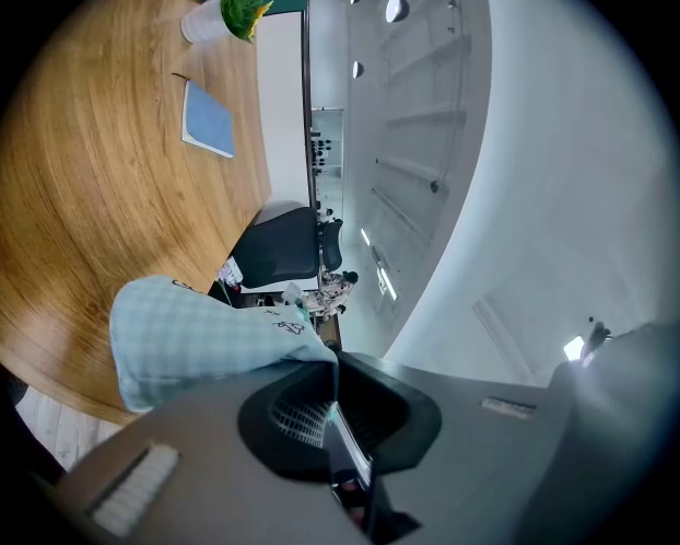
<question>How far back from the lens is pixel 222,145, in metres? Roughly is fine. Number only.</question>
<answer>0.31</answer>
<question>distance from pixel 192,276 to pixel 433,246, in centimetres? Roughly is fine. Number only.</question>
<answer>186</answer>
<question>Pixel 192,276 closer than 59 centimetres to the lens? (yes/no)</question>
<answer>yes</answer>
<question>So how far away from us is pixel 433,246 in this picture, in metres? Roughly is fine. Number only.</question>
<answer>1.59</answer>
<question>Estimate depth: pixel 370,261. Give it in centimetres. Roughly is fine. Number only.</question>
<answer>563</answer>
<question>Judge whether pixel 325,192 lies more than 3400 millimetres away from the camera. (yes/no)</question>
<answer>yes</answer>
